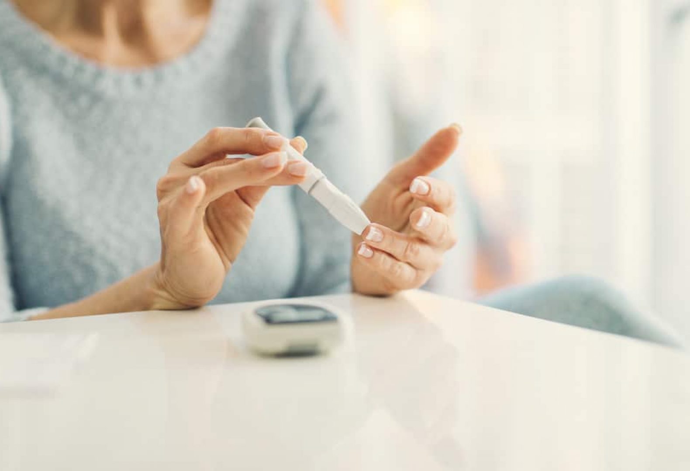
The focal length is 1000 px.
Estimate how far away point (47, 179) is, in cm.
86.1
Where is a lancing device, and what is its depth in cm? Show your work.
Location: (324, 191)
Opposite edges: (254, 119), (363, 230)
Size in the image = √((363 - 254)² + (230 - 119)²) = 156 px
Actual size ≈ 10.4 cm
Depth = focal length × actual size / size in the image = 1000 × 10.4 / 156 = 66.7 cm
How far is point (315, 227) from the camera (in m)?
0.924
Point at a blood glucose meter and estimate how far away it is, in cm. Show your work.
Location: (292, 329)
Opposite edges: (243, 329), (343, 329)
Size in the image = 343 - 243 = 100 px
Actual size ≈ 5.7 cm
Depth = focal length × actual size / size in the image = 1000 × 5.7 / 100 = 57.0 cm
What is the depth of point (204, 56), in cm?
93.3
